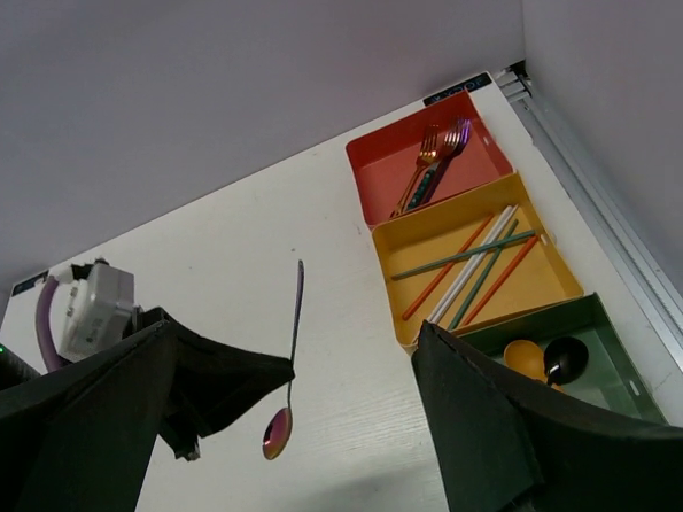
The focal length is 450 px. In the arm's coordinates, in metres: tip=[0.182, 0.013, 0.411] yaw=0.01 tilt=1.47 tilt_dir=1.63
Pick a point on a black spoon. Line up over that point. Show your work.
Black spoon: pixel (566, 355)
Spot straight below the gripper: (475, 494)
Offset right in the picture ≈ 0.118 m
Offset up in the picture ≈ 0.129 m
Picture right, in the arm's axes = (cos(yaw), sin(yaw)) = (cos(0.01), sin(0.01)) = (1.000, 0.010)
Picture up, in the arm's axes = (-sin(yaw), cos(yaw)) = (-0.010, 1.000)
Move = offset right · picture right + offset up · picture up = 0.118 · (1.000, 0.010) + 0.129 · (-0.010, 1.000) = (0.117, 0.130) m
Goal = tip + move = (0.182, 0.013) + (0.117, 0.130) = (0.299, 0.143) m
Distance to move = √(0.117² + 0.130²) = 0.175 m
Lined up before moving (within 0.02 m)? 0.175 ≥ 0.02, so no
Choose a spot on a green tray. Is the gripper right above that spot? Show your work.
Green tray: pixel (610, 384)
Spot straight below the gripper: (475, 494)
Offset right in the picture ≈ 0.150 m
Offset up in the picture ≈ 0.095 m
Picture right, in the arm's axes = (cos(yaw), sin(yaw)) = (cos(0.01), sin(0.01)) = (1.000, 0.010)
Picture up, in the arm's axes = (-sin(yaw), cos(yaw)) = (-0.010, 1.000)
Move = offset right · picture right + offset up · picture up = 0.150 · (1.000, 0.010) + 0.095 · (-0.010, 1.000) = (0.149, 0.097) m
Goal = tip + move = (0.182, 0.013) + (0.149, 0.097) = (0.331, 0.110) m
Distance to move = √(0.149² + 0.097²) = 0.178 m
Lined up (within 0.02 m)? 0.178 ≥ 0.02, so no
